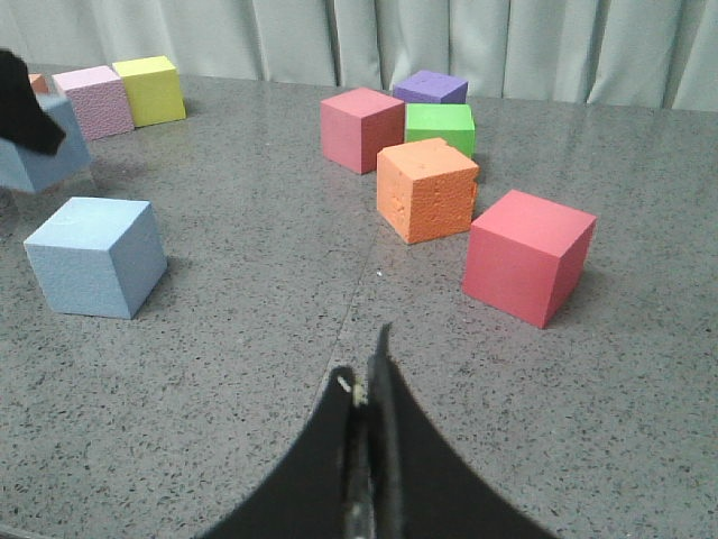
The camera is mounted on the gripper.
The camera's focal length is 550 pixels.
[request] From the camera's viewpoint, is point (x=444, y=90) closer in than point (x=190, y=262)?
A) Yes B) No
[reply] B
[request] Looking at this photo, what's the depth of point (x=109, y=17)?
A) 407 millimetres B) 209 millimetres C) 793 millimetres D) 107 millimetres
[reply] C
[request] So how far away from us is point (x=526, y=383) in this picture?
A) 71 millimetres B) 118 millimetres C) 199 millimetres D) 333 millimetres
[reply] D
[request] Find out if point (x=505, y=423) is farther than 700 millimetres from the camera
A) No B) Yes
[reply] A
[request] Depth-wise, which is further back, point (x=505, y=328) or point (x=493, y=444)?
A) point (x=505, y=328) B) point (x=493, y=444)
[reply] A
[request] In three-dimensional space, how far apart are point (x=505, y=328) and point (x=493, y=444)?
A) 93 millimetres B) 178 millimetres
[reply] A
